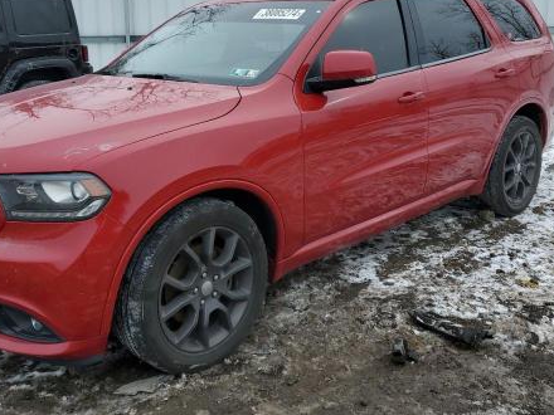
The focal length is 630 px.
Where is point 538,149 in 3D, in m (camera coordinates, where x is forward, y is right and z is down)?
(5.18, 2.08, -0.47)

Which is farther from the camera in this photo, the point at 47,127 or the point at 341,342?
the point at 341,342

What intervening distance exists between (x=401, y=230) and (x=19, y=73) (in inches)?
196

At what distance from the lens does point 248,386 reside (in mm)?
2803

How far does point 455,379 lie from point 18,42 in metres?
6.44

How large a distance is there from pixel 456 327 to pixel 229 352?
118cm

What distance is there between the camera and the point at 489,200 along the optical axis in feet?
16.0

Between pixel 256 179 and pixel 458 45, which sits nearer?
pixel 256 179

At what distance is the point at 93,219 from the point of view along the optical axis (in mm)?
2374

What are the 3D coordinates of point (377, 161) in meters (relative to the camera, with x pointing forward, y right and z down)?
(3.58, 0.56, -0.26)

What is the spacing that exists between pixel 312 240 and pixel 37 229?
58.4 inches

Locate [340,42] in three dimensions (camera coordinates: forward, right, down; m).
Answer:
(3.43, 0.35, -0.90)

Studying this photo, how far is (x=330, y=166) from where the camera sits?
10.7ft

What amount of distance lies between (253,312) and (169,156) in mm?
933

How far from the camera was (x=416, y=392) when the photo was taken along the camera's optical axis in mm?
2789

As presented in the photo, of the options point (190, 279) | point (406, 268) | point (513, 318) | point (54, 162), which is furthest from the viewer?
point (406, 268)

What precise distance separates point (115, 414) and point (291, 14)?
227 cm

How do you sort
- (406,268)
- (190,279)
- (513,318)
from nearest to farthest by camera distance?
(190,279)
(513,318)
(406,268)

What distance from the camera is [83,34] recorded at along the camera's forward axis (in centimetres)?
1152

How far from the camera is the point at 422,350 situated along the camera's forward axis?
3.13 meters

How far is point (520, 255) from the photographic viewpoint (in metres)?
4.31

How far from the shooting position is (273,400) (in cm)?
271

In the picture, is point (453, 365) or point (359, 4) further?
point (359, 4)
